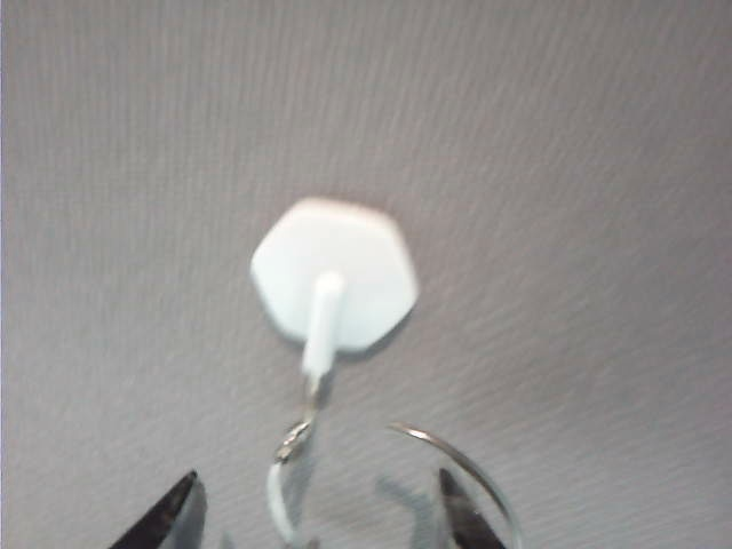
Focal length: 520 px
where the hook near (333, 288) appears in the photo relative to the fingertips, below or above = above
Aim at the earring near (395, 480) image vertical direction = down
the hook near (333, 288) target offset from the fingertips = 1 millimetre right, 30 millimetres up, 17 millimetres forward
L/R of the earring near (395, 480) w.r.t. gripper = right
